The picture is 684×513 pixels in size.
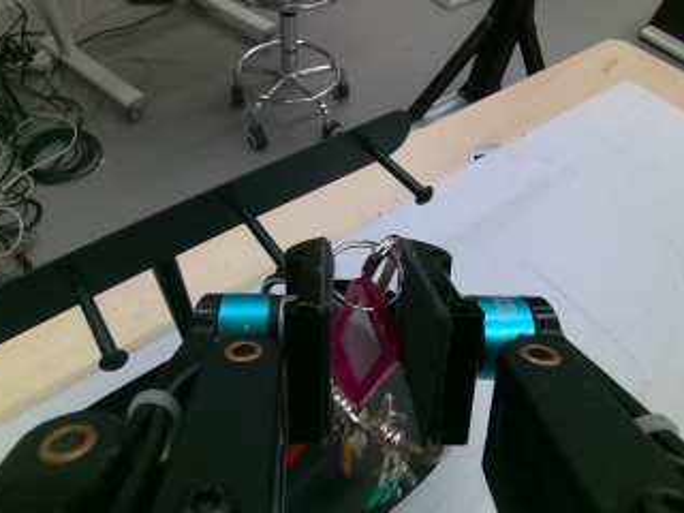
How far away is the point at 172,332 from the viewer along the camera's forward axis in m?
0.360

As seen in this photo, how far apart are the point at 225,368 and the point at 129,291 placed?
1.183ft

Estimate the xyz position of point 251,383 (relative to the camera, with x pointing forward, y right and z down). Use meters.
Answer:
(0.062, -0.012, 0.017)

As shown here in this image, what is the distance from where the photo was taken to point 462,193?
1.486 feet

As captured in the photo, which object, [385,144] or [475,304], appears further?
[385,144]

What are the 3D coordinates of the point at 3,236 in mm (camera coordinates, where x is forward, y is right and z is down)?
(1160, -884, -53)

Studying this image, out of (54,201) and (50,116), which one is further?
(50,116)

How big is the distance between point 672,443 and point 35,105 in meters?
1.794

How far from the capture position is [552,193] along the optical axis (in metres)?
0.463

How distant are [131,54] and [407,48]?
102.2cm

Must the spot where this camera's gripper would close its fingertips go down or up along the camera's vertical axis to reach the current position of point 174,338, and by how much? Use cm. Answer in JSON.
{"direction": "down", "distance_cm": 5.7}

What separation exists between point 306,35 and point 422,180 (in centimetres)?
151.2

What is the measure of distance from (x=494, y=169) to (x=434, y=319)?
0.428m

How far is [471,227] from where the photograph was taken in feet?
1.408

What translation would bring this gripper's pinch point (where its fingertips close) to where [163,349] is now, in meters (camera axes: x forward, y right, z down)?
(0.233, -0.140, 0.064)

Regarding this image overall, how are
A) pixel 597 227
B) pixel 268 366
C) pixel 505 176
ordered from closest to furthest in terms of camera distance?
pixel 268 366 → pixel 597 227 → pixel 505 176

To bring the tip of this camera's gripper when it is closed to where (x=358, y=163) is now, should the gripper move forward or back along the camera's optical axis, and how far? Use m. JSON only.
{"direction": "forward", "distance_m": 0.104}

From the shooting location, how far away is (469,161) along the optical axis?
50.4cm

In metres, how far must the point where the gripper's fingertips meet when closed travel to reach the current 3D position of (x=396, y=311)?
0.013

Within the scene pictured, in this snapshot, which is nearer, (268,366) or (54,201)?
(268,366)

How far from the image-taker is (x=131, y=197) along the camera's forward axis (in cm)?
127.3

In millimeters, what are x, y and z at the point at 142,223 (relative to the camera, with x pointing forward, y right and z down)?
(167, -73, -12)

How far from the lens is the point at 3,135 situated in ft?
4.401

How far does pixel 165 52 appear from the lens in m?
1.672

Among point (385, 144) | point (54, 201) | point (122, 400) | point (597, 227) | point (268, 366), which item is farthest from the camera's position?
point (54, 201)

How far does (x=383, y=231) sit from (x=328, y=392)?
343 mm

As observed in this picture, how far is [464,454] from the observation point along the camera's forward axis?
12.40 inches
